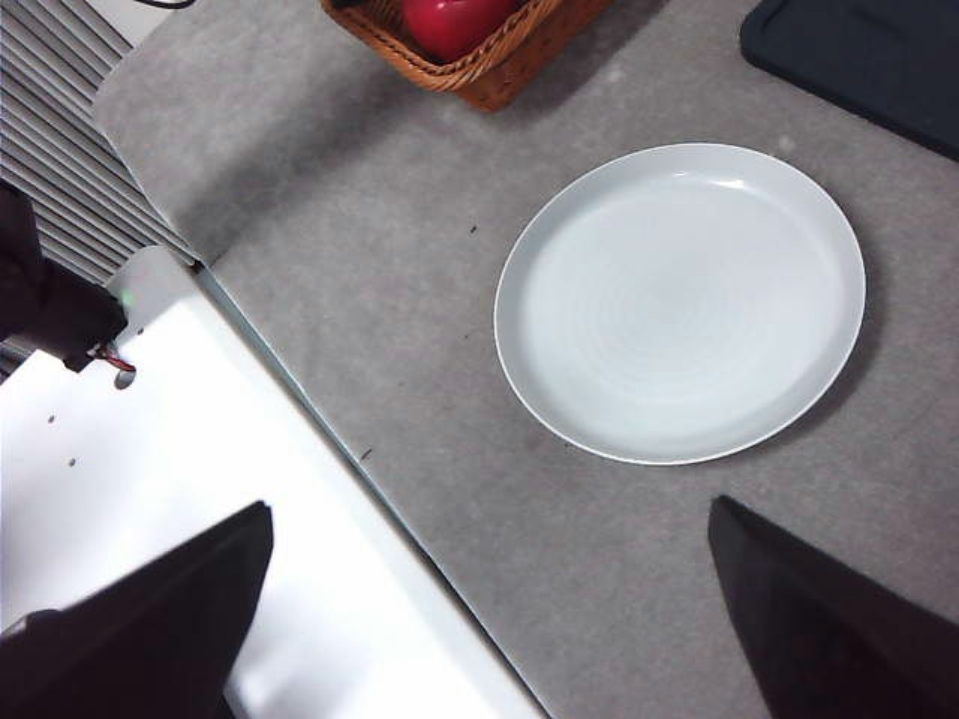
Along the gripper's own axes, the basket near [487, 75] is offset from the fingertips by 0.002 m left, 0.083 m up and 0.363 m forward.
The side-to-side move that centers the gripper on the plate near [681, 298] is 0.101 m right.
The distance between the lens and the plate is 0.362 m.
